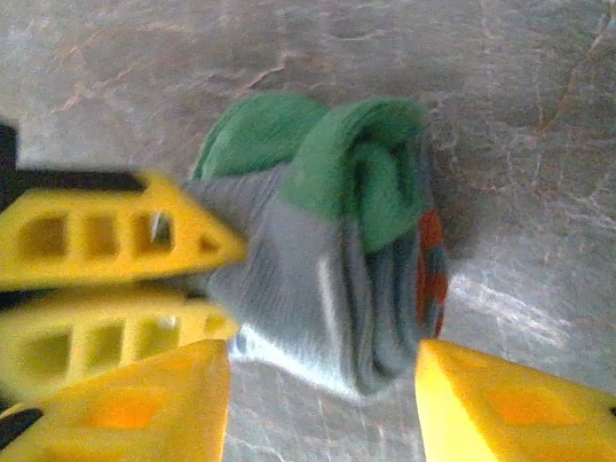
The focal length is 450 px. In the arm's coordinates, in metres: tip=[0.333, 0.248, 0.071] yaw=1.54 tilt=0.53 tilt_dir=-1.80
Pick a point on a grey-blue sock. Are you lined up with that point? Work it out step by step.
Grey-blue sock: at (334, 248)
Going straight down, the gripper lands at: (328, 354)
Offset right in the image ~ -0.001 m
Offset up in the image ~ 0.024 m
Image right, in the arm's axes = (cos(yaw), sin(yaw)) = (cos(1.54), sin(1.54)) = (0.031, 1.000)
Image up, in the arm's axes = (-sin(yaw), cos(yaw)) = (-1.000, 0.031)
Move = offset right * image right + offset up * image up = -0.001 * (0.031, 1.000) + 0.024 * (-1.000, 0.031) = (-0.024, 0.000) m
Target = tip + move = (0.333, 0.248) + (-0.024, 0.000) = (0.309, 0.248) m
Distance to move = sqrt((-0.024)**2 + 0.000**2) = 0.024 m
Lined up (within 0.02 m)? 0.024 >= 0.02, so no
